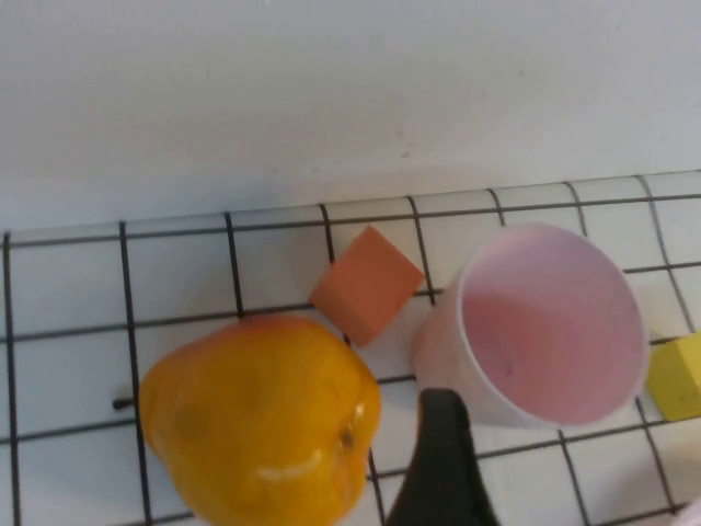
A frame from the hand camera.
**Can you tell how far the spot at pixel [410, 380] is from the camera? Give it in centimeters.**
33.8 cm

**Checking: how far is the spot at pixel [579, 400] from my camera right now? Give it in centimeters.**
28.6 cm

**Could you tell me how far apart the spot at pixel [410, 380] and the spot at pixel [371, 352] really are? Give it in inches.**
0.9 in

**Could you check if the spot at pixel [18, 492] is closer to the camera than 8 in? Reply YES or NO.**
NO

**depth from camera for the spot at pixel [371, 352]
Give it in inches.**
13.4 in

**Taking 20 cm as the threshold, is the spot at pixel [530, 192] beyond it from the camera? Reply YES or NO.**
YES

